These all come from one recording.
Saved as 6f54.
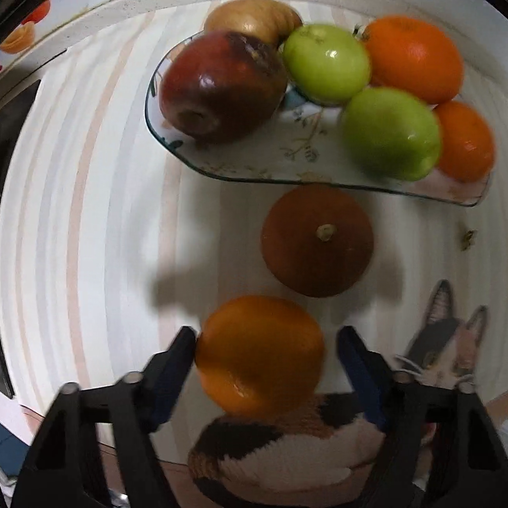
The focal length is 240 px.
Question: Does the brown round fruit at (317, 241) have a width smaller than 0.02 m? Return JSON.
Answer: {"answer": false}

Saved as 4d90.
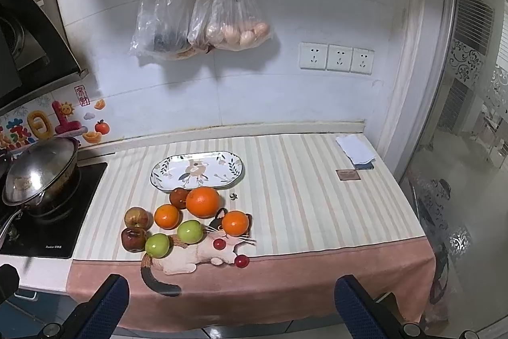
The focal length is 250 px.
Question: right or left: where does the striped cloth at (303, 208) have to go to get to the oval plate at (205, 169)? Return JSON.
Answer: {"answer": "left"}

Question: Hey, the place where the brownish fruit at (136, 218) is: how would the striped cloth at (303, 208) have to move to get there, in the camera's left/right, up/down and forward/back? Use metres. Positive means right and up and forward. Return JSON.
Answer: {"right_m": -0.427, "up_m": -0.022, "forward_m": -0.045}

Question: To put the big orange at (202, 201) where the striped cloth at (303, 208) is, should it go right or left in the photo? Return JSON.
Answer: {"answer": "right"}

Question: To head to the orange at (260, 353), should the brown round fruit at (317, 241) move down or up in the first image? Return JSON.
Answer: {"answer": "down"}

